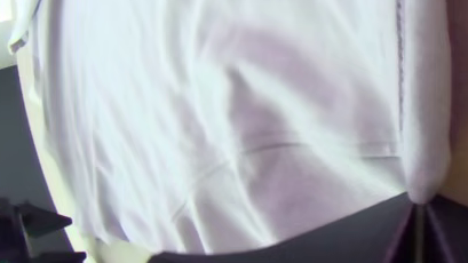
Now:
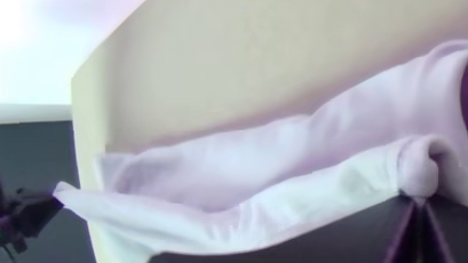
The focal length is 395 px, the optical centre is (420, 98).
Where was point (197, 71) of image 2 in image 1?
out of view
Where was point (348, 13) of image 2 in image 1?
out of view
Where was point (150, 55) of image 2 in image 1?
out of view
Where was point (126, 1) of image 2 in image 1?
out of view
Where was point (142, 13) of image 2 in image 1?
out of view
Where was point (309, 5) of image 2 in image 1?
out of view
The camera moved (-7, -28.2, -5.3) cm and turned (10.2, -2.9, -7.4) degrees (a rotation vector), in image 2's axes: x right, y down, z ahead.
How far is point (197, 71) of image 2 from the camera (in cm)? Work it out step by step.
In image 1: out of view, so can't triangulate
Estimated depth ≈ 29.4 cm
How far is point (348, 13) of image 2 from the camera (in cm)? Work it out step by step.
In image 1: out of view, so can't triangulate
Estimated depth ≈ 21.4 cm
